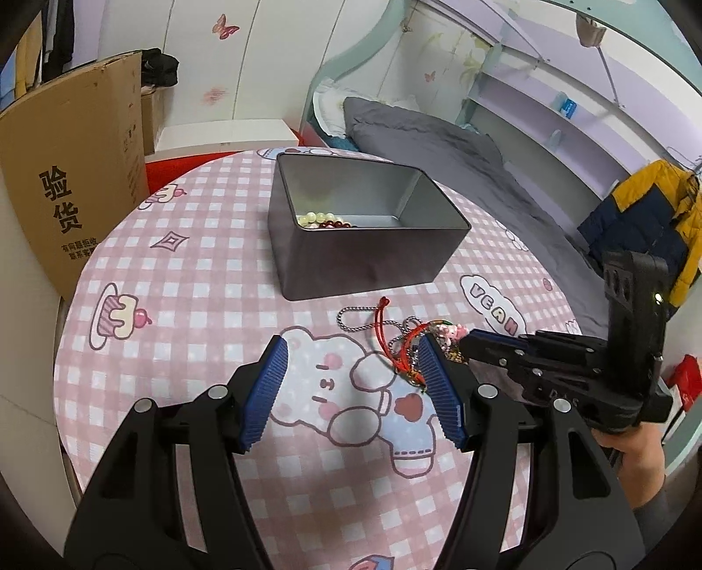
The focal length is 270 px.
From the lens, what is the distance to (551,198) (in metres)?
1.257

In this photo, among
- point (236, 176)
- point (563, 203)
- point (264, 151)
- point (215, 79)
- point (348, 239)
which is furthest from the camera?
point (563, 203)

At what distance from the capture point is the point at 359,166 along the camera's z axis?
22.7 centimetres

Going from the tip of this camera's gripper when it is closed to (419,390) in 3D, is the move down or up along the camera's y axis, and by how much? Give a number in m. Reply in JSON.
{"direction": "down", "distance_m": 0.048}

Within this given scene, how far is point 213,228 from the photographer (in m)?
0.210

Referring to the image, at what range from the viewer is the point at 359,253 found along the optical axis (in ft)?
0.570

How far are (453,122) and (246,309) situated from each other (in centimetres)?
204.5

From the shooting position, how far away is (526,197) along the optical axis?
3.754 ft

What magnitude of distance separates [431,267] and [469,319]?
6.1cm

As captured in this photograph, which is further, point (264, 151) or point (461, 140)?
point (461, 140)

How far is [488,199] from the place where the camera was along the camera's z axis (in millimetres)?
956

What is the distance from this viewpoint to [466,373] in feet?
0.280

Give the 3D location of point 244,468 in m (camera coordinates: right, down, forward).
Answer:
(-0.057, 0.105, 0.107)

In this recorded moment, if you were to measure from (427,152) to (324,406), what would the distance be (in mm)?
1147

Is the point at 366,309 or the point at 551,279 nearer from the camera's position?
the point at 366,309

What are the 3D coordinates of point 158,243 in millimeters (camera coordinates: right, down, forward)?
(-159, -22, 180)

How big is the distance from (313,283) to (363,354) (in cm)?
5.8

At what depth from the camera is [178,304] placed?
0.514ft

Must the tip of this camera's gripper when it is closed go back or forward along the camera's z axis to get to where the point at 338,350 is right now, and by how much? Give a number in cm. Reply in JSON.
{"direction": "forward", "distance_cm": 4.4}

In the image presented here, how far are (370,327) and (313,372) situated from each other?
0.181 ft

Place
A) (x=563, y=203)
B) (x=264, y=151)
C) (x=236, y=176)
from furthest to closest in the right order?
(x=563, y=203)
(x=264, y=151)
(x=236, y=176)

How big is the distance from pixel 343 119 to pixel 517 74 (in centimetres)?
127.6

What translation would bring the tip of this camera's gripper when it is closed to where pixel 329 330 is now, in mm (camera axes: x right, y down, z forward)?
(-16, 6, 52)

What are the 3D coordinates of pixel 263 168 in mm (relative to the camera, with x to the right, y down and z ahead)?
(-105, -119, 289)

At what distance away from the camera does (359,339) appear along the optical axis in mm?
184

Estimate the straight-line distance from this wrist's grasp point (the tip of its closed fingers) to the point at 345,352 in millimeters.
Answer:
48

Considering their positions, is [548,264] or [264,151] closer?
[264,151]
